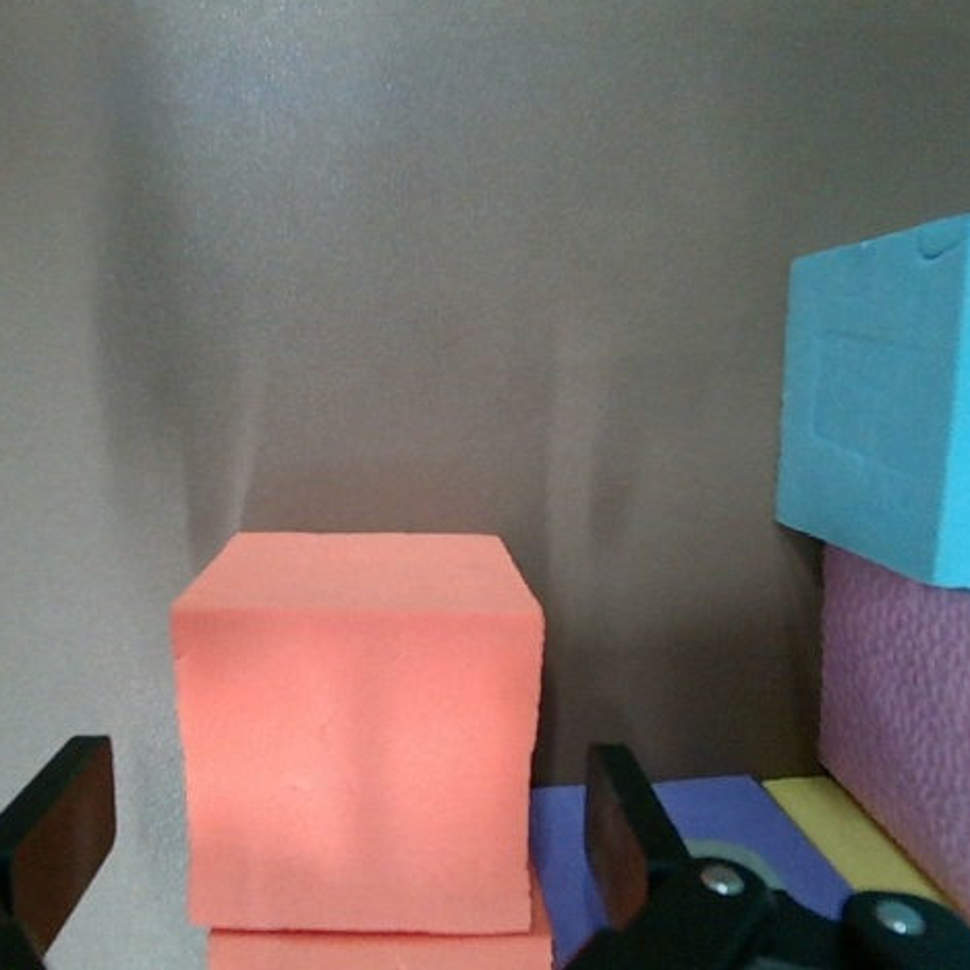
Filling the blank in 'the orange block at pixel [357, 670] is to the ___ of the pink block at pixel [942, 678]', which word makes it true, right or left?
left
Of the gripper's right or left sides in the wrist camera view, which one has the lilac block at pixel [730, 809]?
right
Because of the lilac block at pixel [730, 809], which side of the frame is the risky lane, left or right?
right
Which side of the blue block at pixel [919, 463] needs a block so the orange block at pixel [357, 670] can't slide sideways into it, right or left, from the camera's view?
left
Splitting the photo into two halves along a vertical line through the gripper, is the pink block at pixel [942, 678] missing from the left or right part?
left
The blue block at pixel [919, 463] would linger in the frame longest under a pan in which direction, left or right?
right
